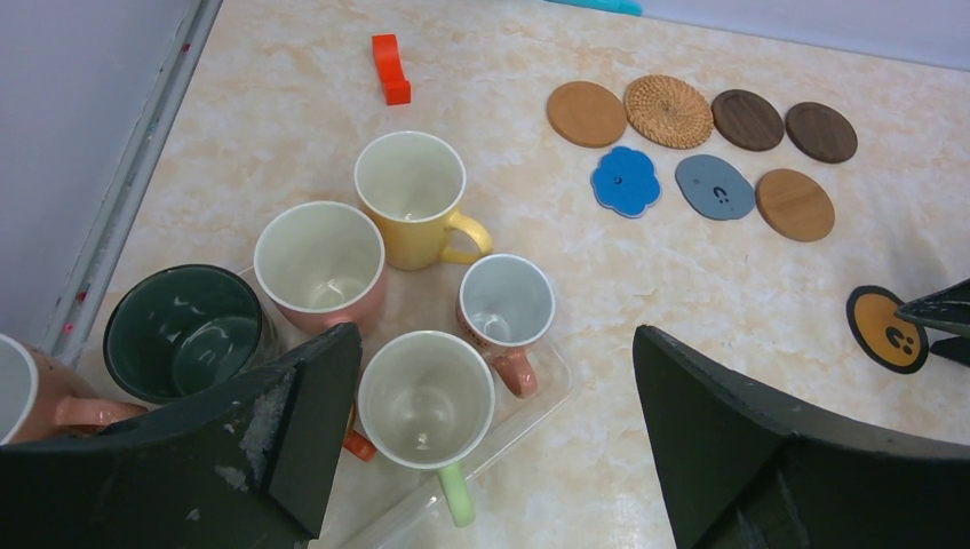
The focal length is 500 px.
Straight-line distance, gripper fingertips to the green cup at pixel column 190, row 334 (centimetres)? Distance is 31.7 centimetres.
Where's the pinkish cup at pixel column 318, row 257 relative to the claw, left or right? That's left.
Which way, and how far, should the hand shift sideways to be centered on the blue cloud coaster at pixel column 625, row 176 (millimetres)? About 138 millimetres to the right, I think.
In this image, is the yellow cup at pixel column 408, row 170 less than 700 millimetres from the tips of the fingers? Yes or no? Yes.
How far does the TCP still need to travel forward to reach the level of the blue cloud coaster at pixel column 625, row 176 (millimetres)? 331 millimetres from the fingertips.
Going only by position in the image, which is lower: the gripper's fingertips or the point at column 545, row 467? In the image, the point at column 545, row 467 appears lower than the gripper's fingertips.
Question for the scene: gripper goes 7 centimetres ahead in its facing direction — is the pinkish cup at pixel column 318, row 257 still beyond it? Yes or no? Yes.
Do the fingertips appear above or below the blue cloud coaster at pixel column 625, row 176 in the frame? The fingertips appear below the blue cloud coaster at pixel column 625, row 176 in the frame.
